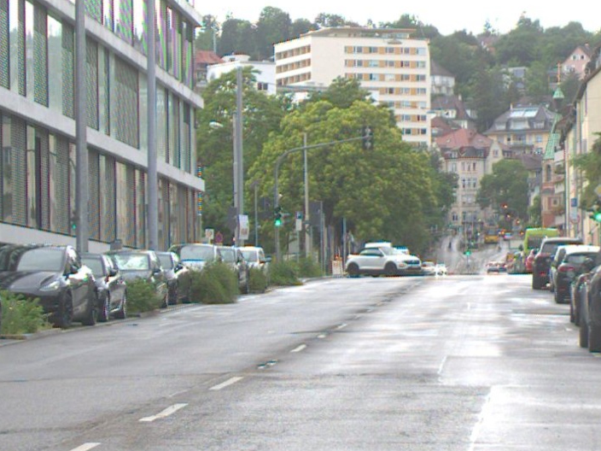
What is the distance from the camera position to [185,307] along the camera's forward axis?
226 ft

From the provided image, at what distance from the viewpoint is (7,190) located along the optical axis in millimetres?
76438

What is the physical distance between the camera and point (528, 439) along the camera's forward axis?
23.1 m

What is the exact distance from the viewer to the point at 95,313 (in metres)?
56.1

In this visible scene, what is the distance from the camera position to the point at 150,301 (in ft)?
220

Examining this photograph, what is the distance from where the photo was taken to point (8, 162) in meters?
76.7
